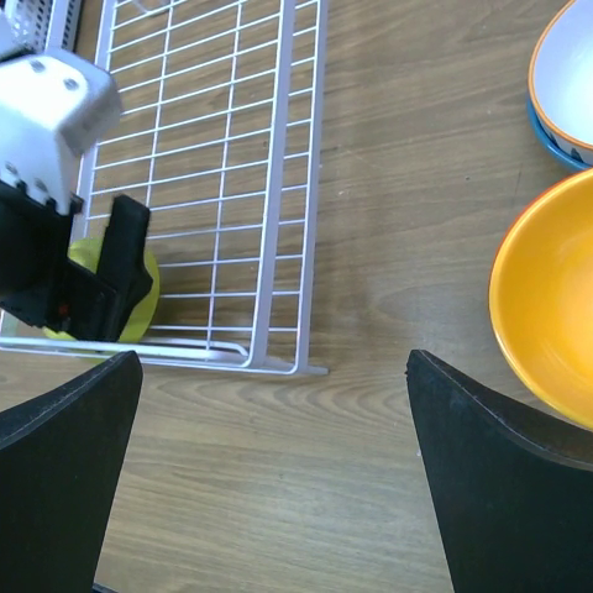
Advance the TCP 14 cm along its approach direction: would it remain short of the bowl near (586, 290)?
no
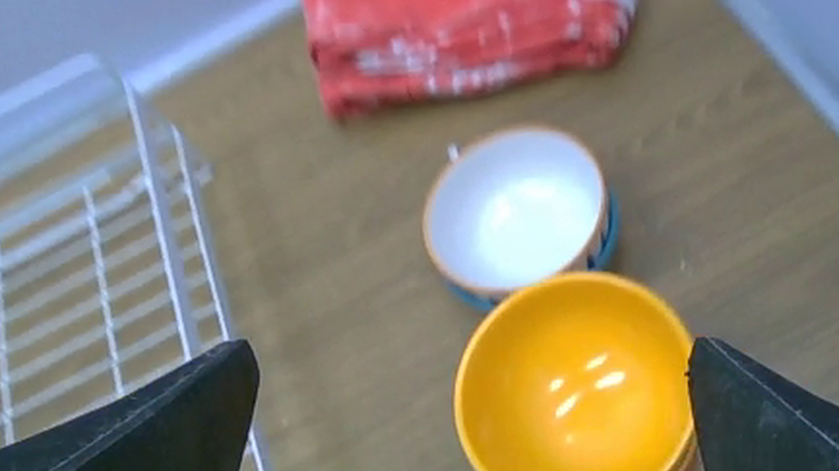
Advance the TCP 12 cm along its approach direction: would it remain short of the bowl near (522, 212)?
yes
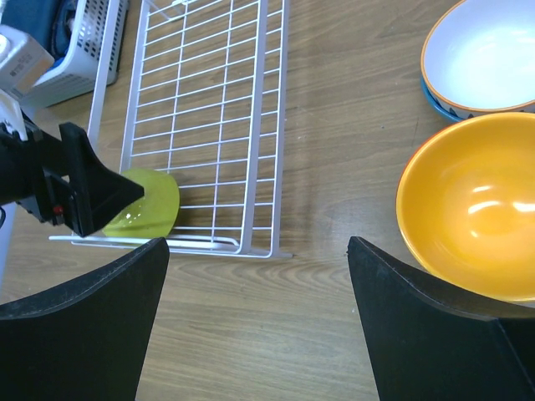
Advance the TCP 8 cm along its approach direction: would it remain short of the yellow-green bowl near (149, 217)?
yes
